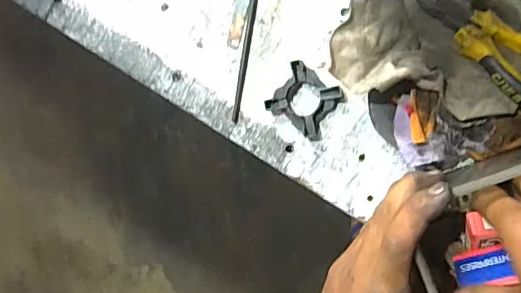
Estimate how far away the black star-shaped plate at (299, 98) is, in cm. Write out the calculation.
Endpoints: (290, 62), (345, 100)
True size ≈ 5.9 cm
Apparent size = √((345 - 290)² + (100 - 62)²) = 67 px
Focal length ≈ 470 px
Distance from the camera = focal length · true size / apparent size = 470 · 5.9 / 67 = 41.4 cm
